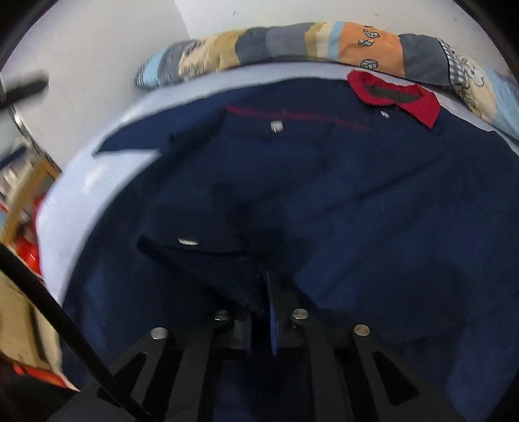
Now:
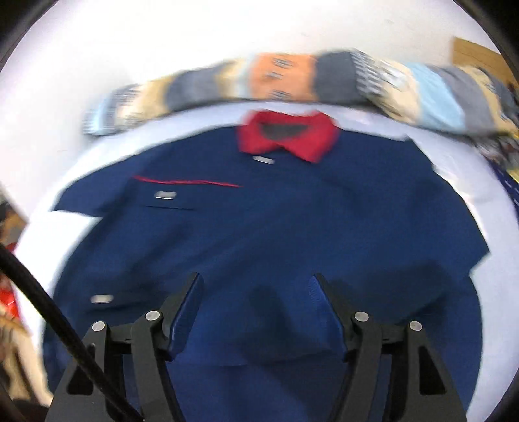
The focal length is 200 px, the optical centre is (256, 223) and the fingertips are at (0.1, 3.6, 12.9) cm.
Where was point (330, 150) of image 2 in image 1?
[439, 121]
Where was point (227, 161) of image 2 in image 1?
[339, 106]
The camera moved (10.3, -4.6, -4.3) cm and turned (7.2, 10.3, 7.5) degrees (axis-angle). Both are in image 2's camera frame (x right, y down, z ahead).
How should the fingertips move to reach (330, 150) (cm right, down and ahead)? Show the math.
In image 1: (439, 121)
Lens distortion: too large to triangulate
Depth by eye ≈ 27.7 cm
Right of the camera ≈ 11.2 cm
Down from the camera ≈ -11.1 cm
From the fingertips = (right, down, depth) - fingertips = (11.2, -11.1, 27.7) - (0.1, 3.6, 12.9) = (11.1, -14.7, 14.8) cm
Between the fingers? no
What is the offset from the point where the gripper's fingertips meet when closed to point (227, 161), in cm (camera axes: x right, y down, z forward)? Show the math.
In image 1: (339, 106)
Lens distortion: too large to triangulate
Depth by eye ≈ 30.1 cm
Right of the camera ≈ -4.5 cm
Down from the camera ≈ -9.7 cm
From the fingertips = (right, down, depth) - fingertips = (-4.5, -9.7, 30.1) - (0.1, 3.6, 12.9) = (-4.6, -13.3, 17.2) cm
Between the fingers? no
